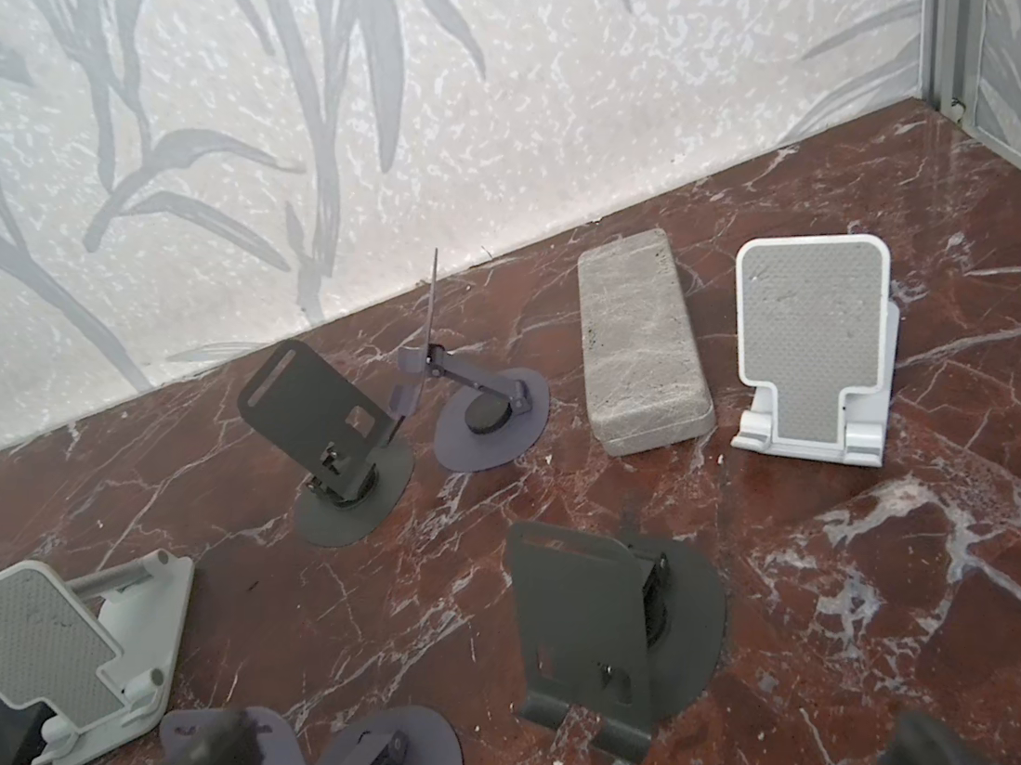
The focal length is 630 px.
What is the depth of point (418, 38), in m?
0.492
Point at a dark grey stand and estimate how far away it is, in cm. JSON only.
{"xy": [621, 605], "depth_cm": 23.1}
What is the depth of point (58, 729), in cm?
34.1
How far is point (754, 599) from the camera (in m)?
0.282
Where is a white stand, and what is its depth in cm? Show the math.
Position in the image: (20, 628)
Opposite edges: (44, 563), (133, 738)
Apparent span = √((133 - 44)² + (738 - 563)²) = 196 px
Real span ≈ 10.2 cm
Distance from the camera = focal length · real span / apparent span = 630 · 10.2 / 196 = 32.8 cm
